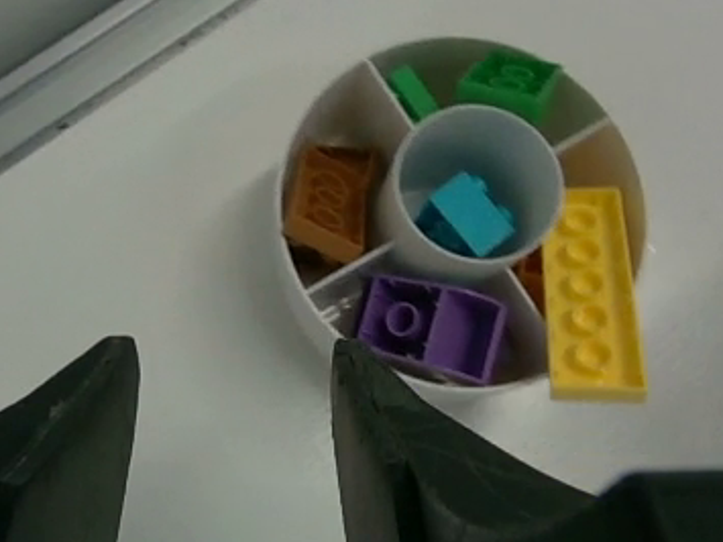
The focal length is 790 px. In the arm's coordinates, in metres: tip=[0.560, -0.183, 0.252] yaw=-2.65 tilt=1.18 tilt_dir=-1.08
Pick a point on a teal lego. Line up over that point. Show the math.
Teal lego: at (467, 214)
Going straight down, the gripper lands at: (249, 437)
Gap right in the image ≈ 0.087 m
Gap up in the image ≈ 0.078 m
Image right, in the arm's axes = (cos(yaw), sin(yaw)) = (cos(-2.65), sin(-2.65)) = (-0.882, -0.472)
Image up, in the arm's axes = (-sin(yaw), cos(yaw)) = (0.472, -0.882)
Move = gap right × image right + gap up × image up = 0.087 × (-0.882, -0.472) + 0.078 × (0.472, -0.882) = (-0.040, -0.110) m
Goal = tip + move = (0.560, -0.183) + (-0.040, -0.110) = (0.520, -0.293) m
Distance to move = √((-0.040)² + (-0.110)²) = 0.117 m
Lined up already (within 0.02 m)? 0.117 ≥ 0.02, so no
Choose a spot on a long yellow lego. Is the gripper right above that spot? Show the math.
Long yellow lego: at (595, 294)
Going straight down, the gripper lands at: (249, 437)
Gap right in the image ≈ 0.131 m
Gap up in the image ≈ 0.043 m
Image right, in the arm's axes = (cos(yaw), sin(yaw)) = (cos(-2.65), sin(-2.65)) = (-0.882, -0.472)
Image up, in the arm's axes = (-sin(yaw), cos(yaw)) = (0.472, -0.882)
Move = gap right × image right + gap up × image up = 0.131 × (-0.882, -0.472) + 0.043 × (0.472, -0.882) = (-0.095, -0.100) m
Goal = tip + move = (0.560, -0.183) + (-0.095, -0.100) = (0.465, -0.283) m
Distance to move = √((-0.095)² + (-0.100)²) = 0.138 m
Lined up (within 0.02 m)? 0.138 ≥ 0.02, so no
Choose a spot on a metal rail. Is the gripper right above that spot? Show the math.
Metal rail: at (115, 31)
Going straight down, the gripper lands at: (249, 437)
Gap right in the image ≈ -0.078 m
Gap up in the image ≈ 0.235 m
Image right, in the arm's axes = (cos(yaw), sin(yaw)) = (cos(-2.65), sin(-2.65)) = (-0.882, -0.472)
Image up, in the arm's axes = (-sin(yaw), cos(yaw)) = (0.472, -0.882)
Move = gap right × image right + gap up × image up = -0.078 × (-0.882, -0.472) + 0.235 × (0.472, -0.882) = (0.180, -0.170) m
Goal = tip + move = (0.560, -0.183) + (0.180, -0.170) = (0.740, -0.353) m
Distance to move = √(0.180² + (-0.170)²) = 0.248 m
Lined up (within 0.02 m)? 0.248 ≥ 0.02, so no
